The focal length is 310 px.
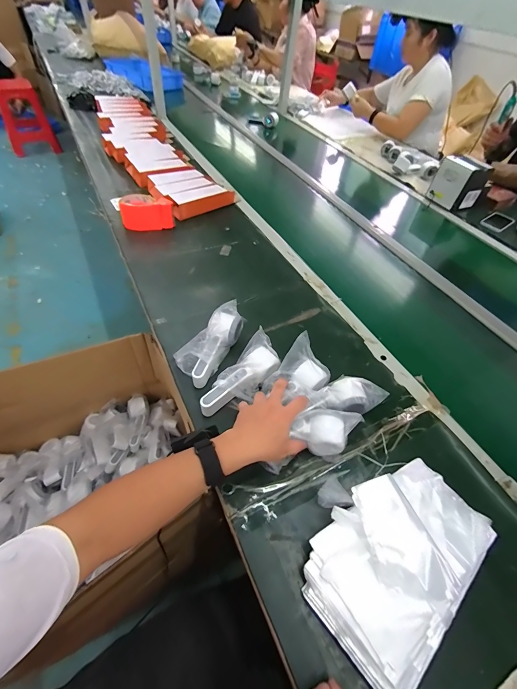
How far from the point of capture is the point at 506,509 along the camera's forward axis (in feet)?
1.555

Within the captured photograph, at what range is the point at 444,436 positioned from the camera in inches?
21.09

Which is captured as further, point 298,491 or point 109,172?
point 109,172

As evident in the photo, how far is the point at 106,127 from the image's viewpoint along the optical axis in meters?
1.223

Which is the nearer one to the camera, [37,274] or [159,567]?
[159,567]

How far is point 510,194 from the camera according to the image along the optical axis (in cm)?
119.4

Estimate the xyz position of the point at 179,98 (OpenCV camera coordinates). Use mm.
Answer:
(-487, -1515, 1907)

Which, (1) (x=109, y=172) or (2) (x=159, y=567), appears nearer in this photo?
(2) (x=159, y=567)

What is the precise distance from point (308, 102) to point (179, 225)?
1505 mm

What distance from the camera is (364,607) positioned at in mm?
363

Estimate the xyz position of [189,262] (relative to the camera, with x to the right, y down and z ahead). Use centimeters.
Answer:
(-18.2, -21.8, 82.5)

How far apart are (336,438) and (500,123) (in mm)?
1482

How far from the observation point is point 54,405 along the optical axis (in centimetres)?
82.5

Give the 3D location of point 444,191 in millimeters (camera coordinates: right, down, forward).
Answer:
(662, -546, 1104)

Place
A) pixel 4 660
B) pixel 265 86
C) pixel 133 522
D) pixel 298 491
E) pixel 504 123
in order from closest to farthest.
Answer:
pixel 4 660
pixel 133 522
pixel 298 491
pixel 504 123
pixel 265 86

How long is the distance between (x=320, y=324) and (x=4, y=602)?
0.628 metres

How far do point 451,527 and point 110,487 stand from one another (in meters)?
0.450

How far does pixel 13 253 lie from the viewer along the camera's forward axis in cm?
186.9

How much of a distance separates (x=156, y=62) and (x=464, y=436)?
1.806 meters

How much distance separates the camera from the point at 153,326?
0.674 meters

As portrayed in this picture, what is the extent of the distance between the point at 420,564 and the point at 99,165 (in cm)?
138.5

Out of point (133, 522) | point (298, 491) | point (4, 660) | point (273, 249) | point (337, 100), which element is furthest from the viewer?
point (337, 100)

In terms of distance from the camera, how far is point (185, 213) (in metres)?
0.939
